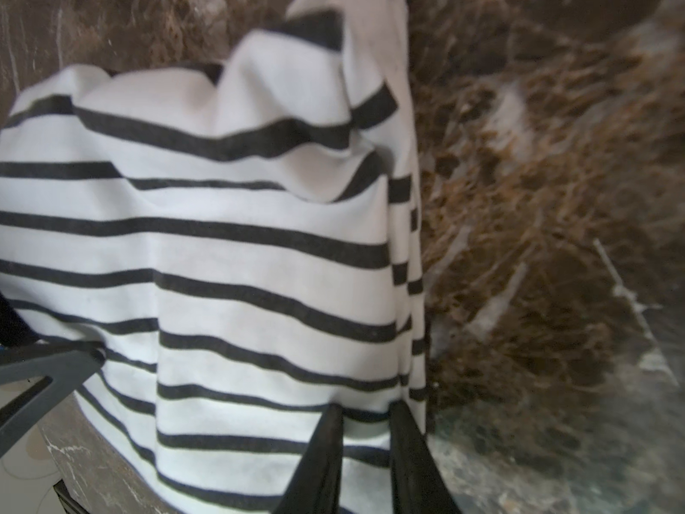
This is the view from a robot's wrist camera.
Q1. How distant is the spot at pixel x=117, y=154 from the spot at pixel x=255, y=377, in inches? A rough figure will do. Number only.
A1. 3

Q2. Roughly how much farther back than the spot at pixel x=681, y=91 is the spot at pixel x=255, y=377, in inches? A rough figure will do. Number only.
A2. 2

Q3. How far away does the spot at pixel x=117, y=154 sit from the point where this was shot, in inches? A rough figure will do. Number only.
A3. 3

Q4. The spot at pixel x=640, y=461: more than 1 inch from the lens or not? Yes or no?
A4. Yes.

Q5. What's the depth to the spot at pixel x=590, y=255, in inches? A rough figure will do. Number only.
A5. 2

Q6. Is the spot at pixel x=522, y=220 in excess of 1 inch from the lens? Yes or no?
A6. Yes.

